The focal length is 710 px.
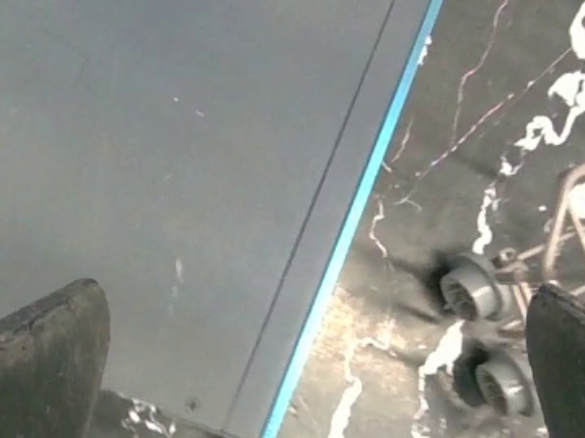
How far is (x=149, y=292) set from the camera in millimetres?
269

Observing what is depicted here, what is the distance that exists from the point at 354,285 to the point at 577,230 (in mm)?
124

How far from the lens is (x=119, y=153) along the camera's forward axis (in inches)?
10.71

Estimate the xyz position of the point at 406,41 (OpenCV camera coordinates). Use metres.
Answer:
(0.050, -0.077, 0.304)

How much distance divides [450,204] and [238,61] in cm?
13.1

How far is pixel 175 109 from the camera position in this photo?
0.278 meters

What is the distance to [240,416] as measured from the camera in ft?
0.894

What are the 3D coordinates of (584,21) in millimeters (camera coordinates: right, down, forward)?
(160, -108, 376)

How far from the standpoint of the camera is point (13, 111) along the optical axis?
0.869 ft

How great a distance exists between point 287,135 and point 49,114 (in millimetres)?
91

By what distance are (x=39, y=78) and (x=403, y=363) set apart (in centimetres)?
20.3

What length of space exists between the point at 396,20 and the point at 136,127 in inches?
4.76

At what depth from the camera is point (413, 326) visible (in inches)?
13.29

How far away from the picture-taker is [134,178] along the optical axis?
0.894 ft

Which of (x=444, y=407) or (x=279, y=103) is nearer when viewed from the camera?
(x=279, y=103)

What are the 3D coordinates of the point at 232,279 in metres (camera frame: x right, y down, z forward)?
(-0.023, 0.023, 0.277)

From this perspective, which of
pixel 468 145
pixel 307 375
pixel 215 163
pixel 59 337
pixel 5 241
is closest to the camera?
pixel 59 337

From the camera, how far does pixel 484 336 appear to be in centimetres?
34.5

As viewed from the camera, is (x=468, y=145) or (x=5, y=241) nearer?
(x=5, y=241)

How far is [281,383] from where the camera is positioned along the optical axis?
0.911ft

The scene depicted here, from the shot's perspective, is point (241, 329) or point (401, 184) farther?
point (401, 184)

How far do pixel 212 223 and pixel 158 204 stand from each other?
0.022 meters

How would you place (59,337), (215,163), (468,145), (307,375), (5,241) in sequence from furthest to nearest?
(468,145), (307,375), (215,163), (5,241), (59,337)
